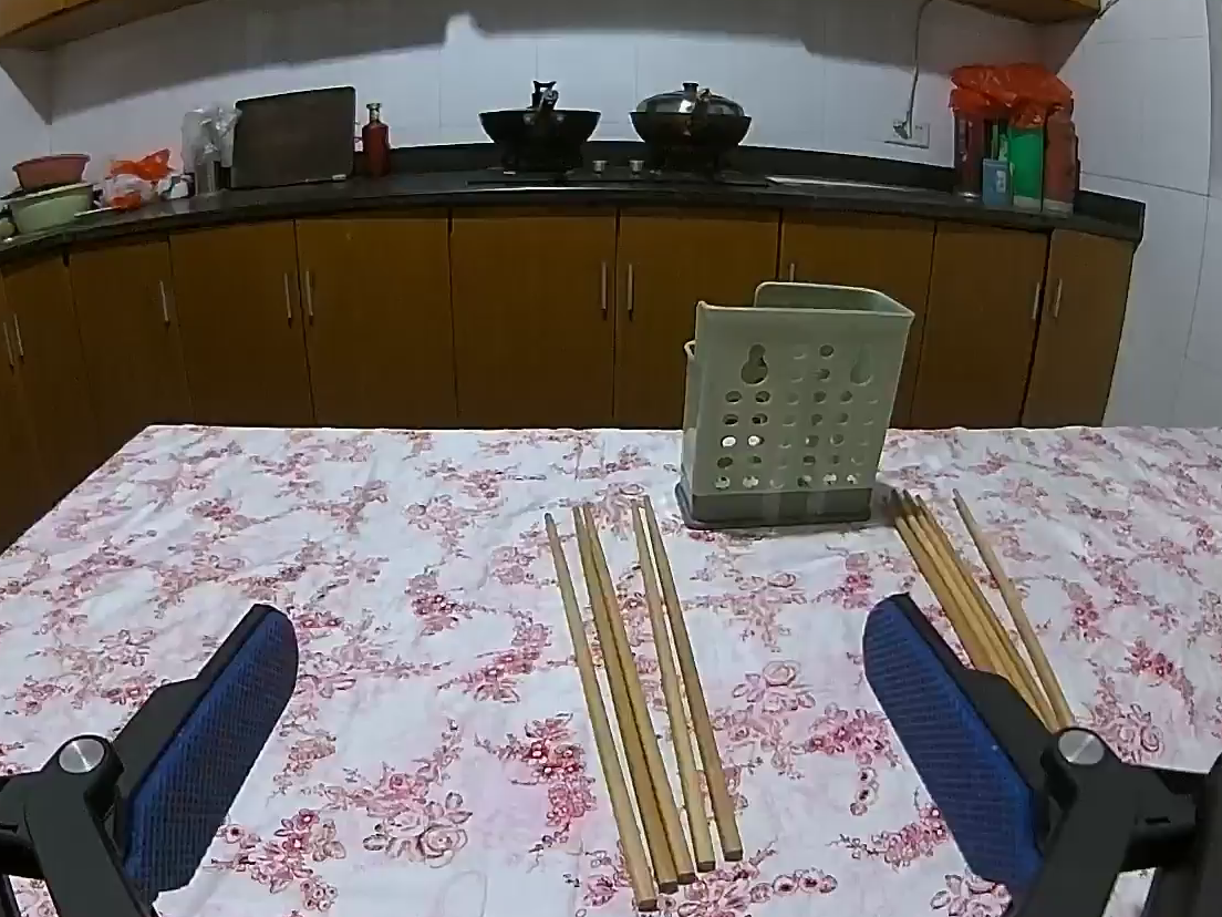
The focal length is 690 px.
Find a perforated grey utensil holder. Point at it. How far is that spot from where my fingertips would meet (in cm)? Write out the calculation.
Where the fingertips would meet: at (580, 588), depth ~ 13.1 cm
Perforated grey utensil holder: at (795, 373), depth ~ 39.1 cm
Ahead = object depth - fingertip depth = 39.1 - 13.1 = 26.0 cm
Right of the fingertips ~ 12.7 cm
Down from the fingertips ~ -5.6 cm
Distance = sqrt(ahead**2 + right**2 + down**2) = sqrt(26.0**2 + 12.7**2 + (-5.6)**2) = 29.5 cm
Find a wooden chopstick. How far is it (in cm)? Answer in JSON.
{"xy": [635, 857], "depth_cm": 21.0}
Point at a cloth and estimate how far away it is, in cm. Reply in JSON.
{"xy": [407, 913], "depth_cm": 18.3}
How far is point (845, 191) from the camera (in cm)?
158.8
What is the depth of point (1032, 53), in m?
1.815
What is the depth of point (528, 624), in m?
0.341
